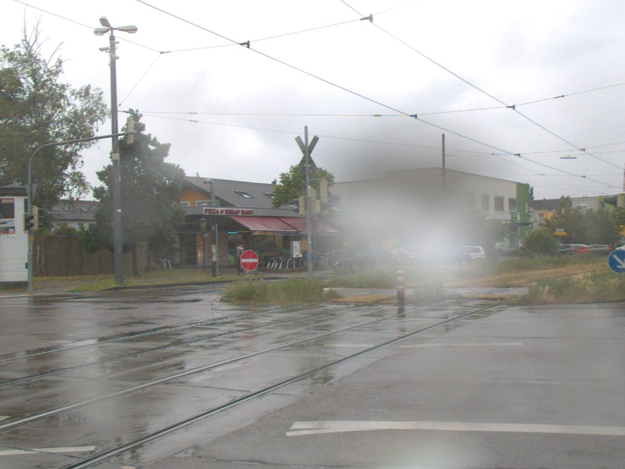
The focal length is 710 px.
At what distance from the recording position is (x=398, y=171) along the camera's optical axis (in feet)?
254

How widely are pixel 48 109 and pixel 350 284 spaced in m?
23.5

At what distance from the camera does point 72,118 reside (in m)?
39.6

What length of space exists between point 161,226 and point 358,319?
25.6 metres

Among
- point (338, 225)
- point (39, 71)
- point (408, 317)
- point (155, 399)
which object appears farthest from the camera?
point (338, 225)

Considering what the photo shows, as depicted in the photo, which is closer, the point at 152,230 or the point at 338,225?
the point at 152,230

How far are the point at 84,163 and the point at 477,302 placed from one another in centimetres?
2653

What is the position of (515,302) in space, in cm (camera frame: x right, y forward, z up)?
(494, 1722, -159)

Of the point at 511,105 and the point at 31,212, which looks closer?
the point at 511,105

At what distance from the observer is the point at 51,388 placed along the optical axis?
319 inches

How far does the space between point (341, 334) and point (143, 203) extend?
27.6m

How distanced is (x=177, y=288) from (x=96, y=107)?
42.3 ft

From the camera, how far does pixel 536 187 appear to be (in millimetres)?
18814

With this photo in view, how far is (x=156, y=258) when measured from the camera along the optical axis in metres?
41.9

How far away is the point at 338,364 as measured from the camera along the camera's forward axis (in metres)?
9.12

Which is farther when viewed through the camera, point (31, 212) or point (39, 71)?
point (39, 71)

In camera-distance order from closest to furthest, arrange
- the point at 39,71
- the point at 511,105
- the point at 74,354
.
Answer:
the point at 74,354
the point at 511,105
the point at 39,71

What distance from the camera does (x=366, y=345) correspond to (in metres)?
10.8

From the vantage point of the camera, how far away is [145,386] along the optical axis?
7.77 metres

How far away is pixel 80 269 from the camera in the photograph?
1672 inches

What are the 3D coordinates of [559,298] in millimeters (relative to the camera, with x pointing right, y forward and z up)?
(6024, 17207, -1492)

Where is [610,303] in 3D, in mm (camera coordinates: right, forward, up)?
(7261, 17201, -1596)

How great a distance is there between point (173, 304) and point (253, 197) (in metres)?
4.07
